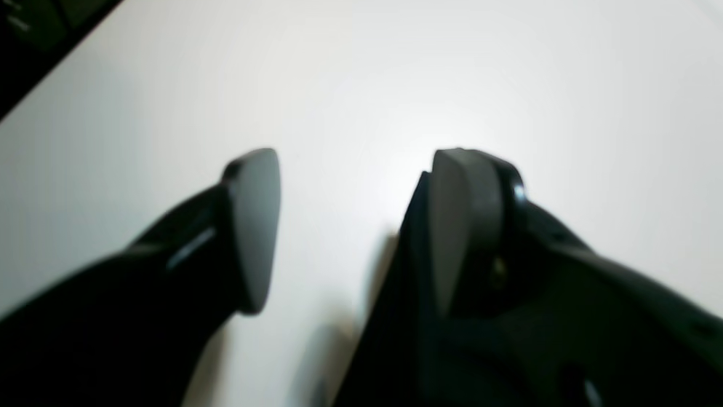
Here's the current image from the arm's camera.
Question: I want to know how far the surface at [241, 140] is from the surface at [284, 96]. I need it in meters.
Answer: 0.038m.

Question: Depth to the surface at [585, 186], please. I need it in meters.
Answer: 0.217m.

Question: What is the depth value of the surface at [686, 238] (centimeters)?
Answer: 20.7cm.

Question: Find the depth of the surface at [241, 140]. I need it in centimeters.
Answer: 22.2cm.

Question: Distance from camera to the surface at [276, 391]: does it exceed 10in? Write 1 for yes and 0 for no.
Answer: 0

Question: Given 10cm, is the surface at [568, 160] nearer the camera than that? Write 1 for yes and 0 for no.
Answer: 0

